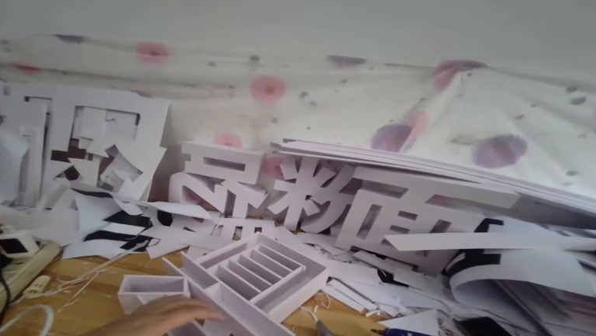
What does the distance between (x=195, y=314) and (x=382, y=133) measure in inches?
22.65

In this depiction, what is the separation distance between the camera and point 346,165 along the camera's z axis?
581mm

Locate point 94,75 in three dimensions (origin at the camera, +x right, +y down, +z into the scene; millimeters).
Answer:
(-481, -284, 608)

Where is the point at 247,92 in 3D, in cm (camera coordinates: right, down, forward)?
(-11.7, -21.7, 60.5)

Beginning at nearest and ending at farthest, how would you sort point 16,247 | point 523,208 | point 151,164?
point 16,247
point 151,164
point 523,208

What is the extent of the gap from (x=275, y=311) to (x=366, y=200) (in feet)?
1.087

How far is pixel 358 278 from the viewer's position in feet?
1.466

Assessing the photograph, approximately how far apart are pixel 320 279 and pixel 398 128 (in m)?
0.449

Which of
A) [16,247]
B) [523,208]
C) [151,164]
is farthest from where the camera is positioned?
[523,208]

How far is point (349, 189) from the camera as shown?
1.944 feet

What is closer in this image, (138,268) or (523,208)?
(138,268)

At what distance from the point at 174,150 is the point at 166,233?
0.304 m

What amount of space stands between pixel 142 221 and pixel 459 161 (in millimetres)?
750

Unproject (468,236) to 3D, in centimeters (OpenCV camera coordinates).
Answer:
(29.6, 16.1, 44.3)

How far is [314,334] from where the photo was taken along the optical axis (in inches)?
12.00

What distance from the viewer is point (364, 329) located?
0.331 metres

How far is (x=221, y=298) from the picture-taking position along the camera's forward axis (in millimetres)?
323

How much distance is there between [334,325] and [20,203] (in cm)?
84.6

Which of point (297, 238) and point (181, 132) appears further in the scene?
point (181, 132)

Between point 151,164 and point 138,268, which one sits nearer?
point 138,268

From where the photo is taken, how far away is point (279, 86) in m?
0.594

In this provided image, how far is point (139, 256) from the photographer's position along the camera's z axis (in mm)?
424

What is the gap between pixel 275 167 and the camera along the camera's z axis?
657 millimetres
